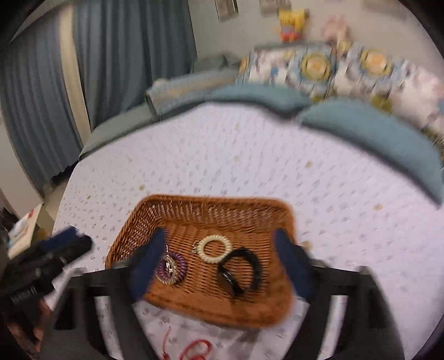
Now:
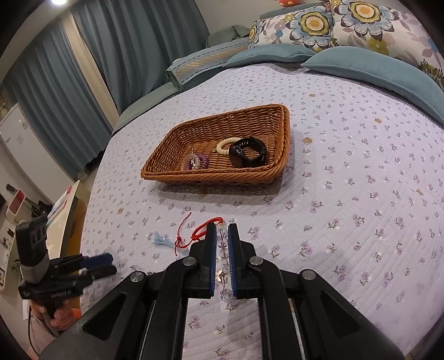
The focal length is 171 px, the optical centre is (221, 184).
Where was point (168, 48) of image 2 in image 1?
[153, 64]
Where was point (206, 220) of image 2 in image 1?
[189, 338]
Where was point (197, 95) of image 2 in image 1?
[174, 133]
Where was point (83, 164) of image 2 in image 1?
[49, 176]
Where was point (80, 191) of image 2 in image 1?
[42, 217]
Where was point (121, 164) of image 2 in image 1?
[82, 217]
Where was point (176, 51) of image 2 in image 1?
[159, 67]
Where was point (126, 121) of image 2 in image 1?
[95, 145]
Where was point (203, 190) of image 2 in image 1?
hidden
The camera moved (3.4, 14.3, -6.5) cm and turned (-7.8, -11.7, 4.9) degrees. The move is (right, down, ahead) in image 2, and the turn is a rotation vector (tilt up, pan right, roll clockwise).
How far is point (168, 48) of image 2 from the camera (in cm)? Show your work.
In image 1: (153, 64)
Lens distortion: too large to triangulate
Estimated depth ≈ 165.6 cm
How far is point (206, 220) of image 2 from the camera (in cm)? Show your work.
In image 1: (189, 338)
Lens distortion: too large to triangulate
Estimated depth ≈ 26.3 cm
